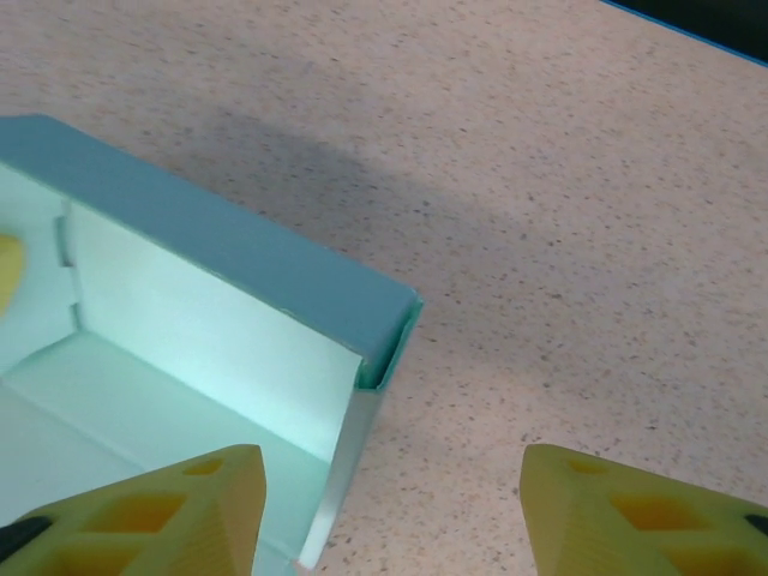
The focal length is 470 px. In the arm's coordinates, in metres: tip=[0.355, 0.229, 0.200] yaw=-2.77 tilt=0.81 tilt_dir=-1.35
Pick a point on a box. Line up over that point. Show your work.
Box: pixel (177, 329)
Where the gripper would land: (343, 460)
Gap right in the picture ≈ -0.073 m
Gap up in the picture ≈ 0.052 m
Picture right, in the arm's axes = (cos(yaw), sin(yaw)) = (cos(-2.77), sin(-2.77)) = (-0.932, -0.363)
Picture up, in the arm's axes = (-sin(yaw), cos(yaw)) = (0.363, -0.932)
Move = gap right × picture right + gap up × picture up = -0.073 × (-0.932, -0.363) + 0.052 × (0.363, -0.932) = (0.087, -0.022) m
Target = tip + move = (0.355, 0.229) + (0.087, -0.022) = (0.442, 0.207) m
Length of the move = √(0.087² + (-0.022)²) = 0.090 m
Lined up before moving (within 0.02 m)? 0.090 ≥ 0.02, so no
